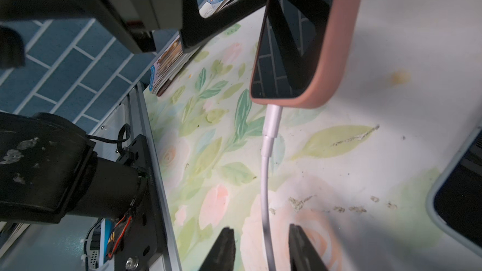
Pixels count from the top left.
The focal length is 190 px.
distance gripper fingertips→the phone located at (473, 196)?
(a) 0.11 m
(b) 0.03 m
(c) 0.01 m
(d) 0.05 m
(a) 0.11 m
